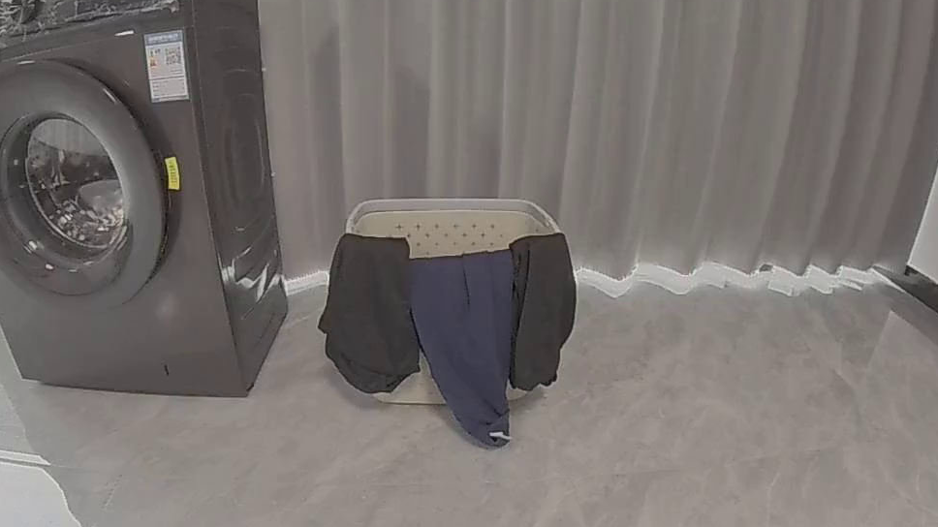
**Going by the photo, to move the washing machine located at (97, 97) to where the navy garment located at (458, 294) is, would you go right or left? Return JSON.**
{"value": "right"}

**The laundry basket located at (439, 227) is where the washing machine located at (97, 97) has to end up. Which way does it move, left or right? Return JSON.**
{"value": "right"}

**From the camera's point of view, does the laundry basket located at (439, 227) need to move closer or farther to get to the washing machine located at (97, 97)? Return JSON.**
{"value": "closer"}

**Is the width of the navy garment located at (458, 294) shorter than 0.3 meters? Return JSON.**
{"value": true}

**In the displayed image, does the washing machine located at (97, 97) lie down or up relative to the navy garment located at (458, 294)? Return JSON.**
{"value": "up"}

